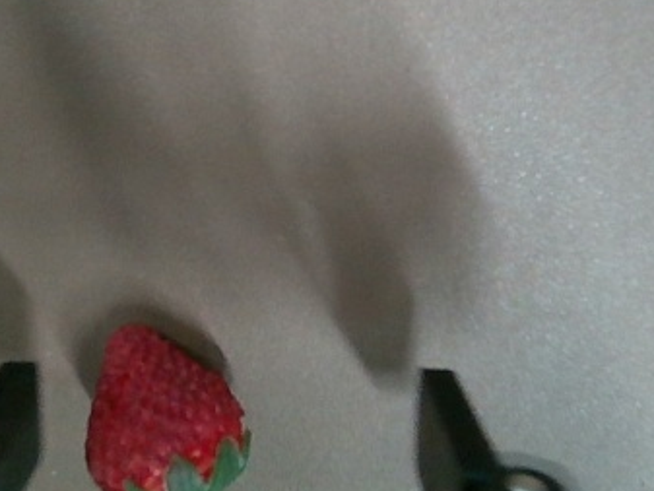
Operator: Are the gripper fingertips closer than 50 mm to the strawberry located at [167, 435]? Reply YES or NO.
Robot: YES
